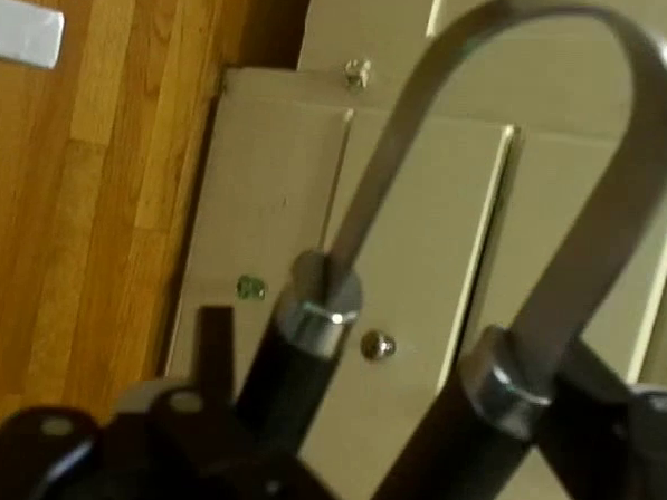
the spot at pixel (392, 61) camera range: 101 centimeters.
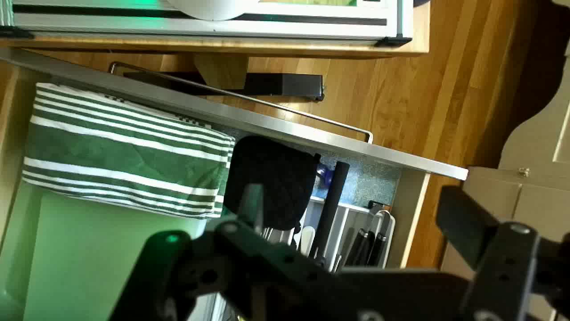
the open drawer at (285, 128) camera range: 56 centimeters.
